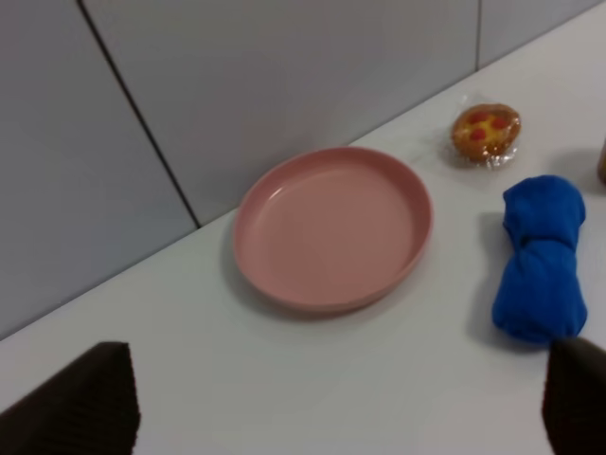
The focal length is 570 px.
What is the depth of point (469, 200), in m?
0.58
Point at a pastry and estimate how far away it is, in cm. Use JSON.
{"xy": [485, 133], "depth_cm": 59.8}
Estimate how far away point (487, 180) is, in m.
0.59
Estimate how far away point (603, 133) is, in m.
0.61
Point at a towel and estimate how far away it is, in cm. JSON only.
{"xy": [540, 259], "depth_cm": 45.4}
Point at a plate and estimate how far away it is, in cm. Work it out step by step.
Pixel: (331, 227)
Edges: (235, 260), (431, 202)
Size in pixels = sqrt((431 - 235)**2 + (260 - 202)**2) = 204 px
Real size ~ 19.5 cm
Depth = focal length * real size / size in pixels = 570 * 19.5 / 204 = 54.5 cm
